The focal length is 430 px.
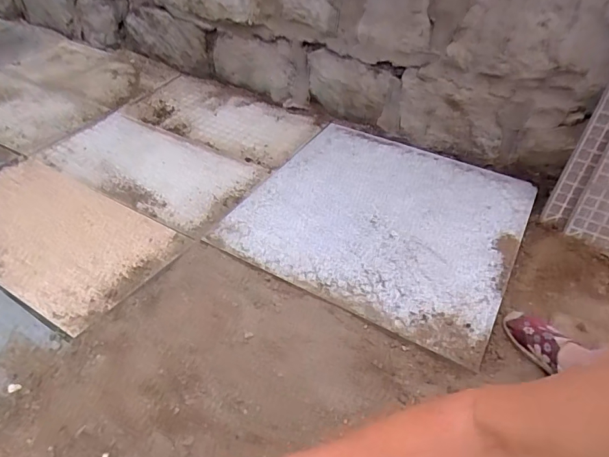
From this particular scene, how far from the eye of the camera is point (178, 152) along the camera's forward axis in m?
1.22

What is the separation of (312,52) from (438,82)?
39.6cm

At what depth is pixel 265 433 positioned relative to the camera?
649mm

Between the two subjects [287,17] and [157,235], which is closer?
[157,235]

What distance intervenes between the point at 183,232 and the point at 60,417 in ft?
1.46

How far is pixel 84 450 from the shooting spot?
611mm

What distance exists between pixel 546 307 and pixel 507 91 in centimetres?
55.4

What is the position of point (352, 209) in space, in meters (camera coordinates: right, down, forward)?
(0.117, -0.047, 1.054)

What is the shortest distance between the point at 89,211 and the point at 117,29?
111.5 cm

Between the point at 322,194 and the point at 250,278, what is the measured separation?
1.027ft

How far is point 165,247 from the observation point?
0.94 m

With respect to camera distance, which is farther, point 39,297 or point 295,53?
point 295,53

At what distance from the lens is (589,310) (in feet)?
2.89

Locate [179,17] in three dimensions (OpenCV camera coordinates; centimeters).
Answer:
(-44.3, -74.7, 151.7)

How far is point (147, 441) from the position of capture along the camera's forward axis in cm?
63.5

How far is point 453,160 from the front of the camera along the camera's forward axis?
4.111 ft

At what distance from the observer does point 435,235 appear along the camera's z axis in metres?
0.99

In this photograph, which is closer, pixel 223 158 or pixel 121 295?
pixel 121 295

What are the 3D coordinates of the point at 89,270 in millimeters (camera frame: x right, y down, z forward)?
(-439, 86, 877)

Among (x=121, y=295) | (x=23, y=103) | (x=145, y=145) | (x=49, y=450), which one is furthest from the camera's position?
(x=23, y=103)

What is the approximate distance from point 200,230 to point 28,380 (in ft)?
1.44

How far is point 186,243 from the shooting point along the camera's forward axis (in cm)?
95.5

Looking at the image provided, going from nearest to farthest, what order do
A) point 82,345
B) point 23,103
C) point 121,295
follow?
1. point 82,345
2. point 121,295
3. point 23,103
